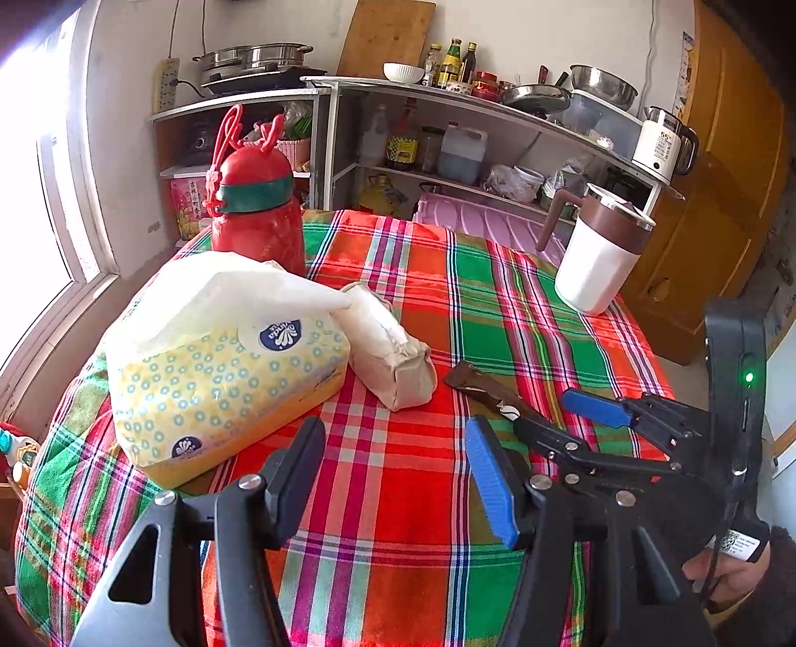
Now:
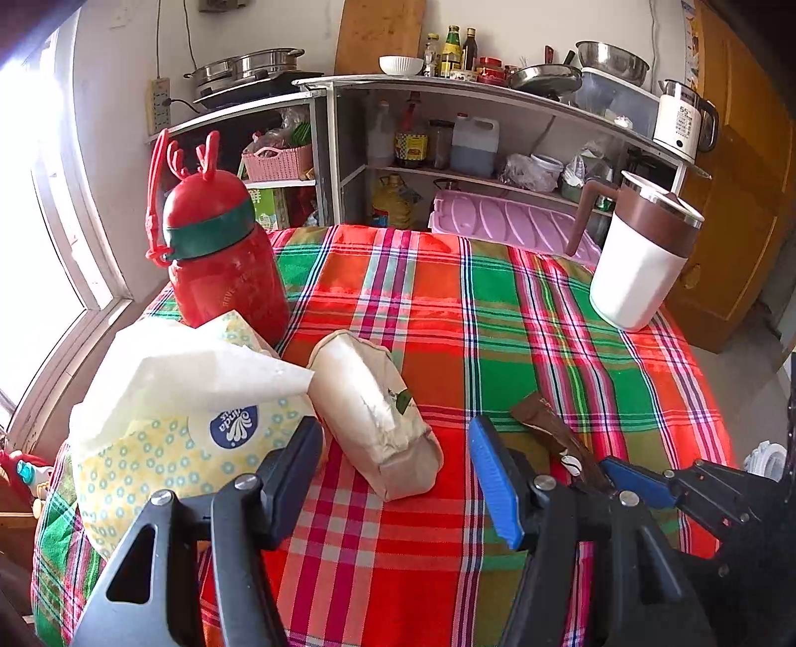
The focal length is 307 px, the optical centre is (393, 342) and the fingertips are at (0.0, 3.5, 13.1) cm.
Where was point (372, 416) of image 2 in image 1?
[389, 334]
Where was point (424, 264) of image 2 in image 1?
[416, 247]
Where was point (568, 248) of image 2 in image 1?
[538, 246]
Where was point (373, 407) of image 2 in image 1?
[389, 329]
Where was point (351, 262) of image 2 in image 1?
[356, 240]
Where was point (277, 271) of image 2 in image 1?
[303, 236]
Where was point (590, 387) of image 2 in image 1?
[552, 349]
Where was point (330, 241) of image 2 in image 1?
[337, 222]
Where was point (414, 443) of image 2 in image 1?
[420, 355]
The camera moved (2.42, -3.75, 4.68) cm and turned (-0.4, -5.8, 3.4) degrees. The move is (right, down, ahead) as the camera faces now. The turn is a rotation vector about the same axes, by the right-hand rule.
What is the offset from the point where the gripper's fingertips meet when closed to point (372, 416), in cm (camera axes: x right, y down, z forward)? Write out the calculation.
Match in image 1: (389, 334)
Lens distortion: small
Corrected for the turn = (389, 334) rotated by (0.4, 5.8, -3.4) degrees = (420, 331)
Shift in y = 331 - 416 = -85 px
Pixels from centre = 331 - 342 = -11 px
Depth = (focal length × move down - pixels from centre × move ahead) / shift = (307 × (-3.75) - (-11) × 4.68) / (-85) = (-1151.25 - (-51.48)) / (-85) = -1099.77 / (-85) = 12.9 cm
Right of the camera = (x - centre x) × depth / focal length = (372 - 393) × 12.9 / 307 = -0.9 cm
Down from the camera = (y - centre y) × depth / focal length = (416 - 342) × 12.9 / 307 = 3.1 cm
Offset = (right, down, depth) - fingertips = (-0.9, 3.1, 12.9) - (0.0, 3.5, 13.1) = (-0.9, -0.4, -0.2) cm
Between the fingers? yes
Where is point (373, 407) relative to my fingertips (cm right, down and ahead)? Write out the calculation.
Match in image 1: (389, 329)
Lens distortion: small
Corrected for the turn = (389, 329) rotated by (0.4, 5.8, -3.4) degrees = (419, 326)
Shift in y = 326 - 407 = -81 px
Pixels from centre = 326 - 342 = -16 px
Depth = (focal length × move down - pixels from centre × move ahead) / shift = (307 × (-3.75) - (-16) × 4.68) / (-81) = (-1151.25 - (-74.88)) / (-81) = -1076.37 / (-81) = 13.3 cm
Right of the camera = (x - centre x) × depth / focal length = (373 - 393) × 13.3 / 307 = -0.9 cm
Down from the camera = (y - centre y) × depth / focal length = (407 - 342) × 13.3 / 307 = 2.8 cm
Offset = (right, down, depth) - fingertips = (-0.9, 2.8, 13.3) - (0.0, 3.5, 13.1) = (-0.9, -0.7, 0.2) cm
Between the fingers? yes
